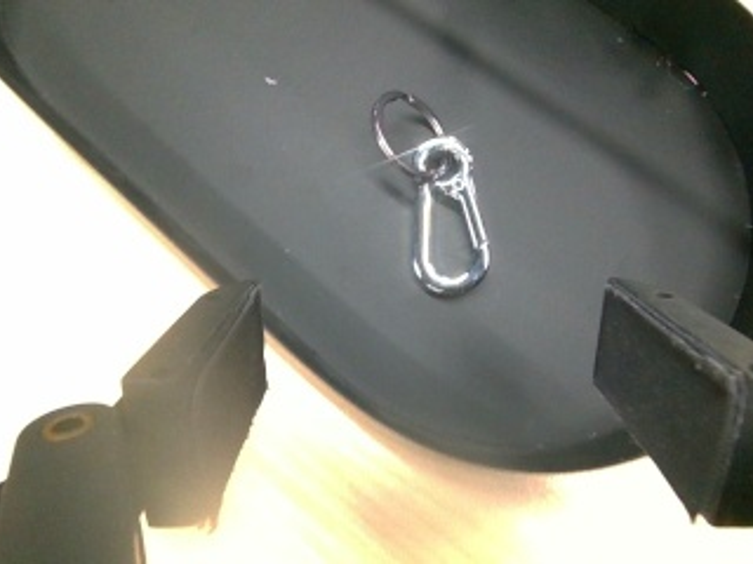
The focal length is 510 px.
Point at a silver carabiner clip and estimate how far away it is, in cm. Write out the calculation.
Pixel: (438, 168)
Endpoints: (408, 94), (465, 292)
Apparent span = √((465 − 408)² + (292 − 94)²) = 206 px
Physical span ≈ 6.9 cm
Distance = focal length × physical span ÷ apparent span = 510 × 6.9 ÷ 206 = 17.1 cm
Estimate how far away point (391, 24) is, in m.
0.176
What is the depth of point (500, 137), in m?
0.167
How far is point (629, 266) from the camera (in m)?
0.157
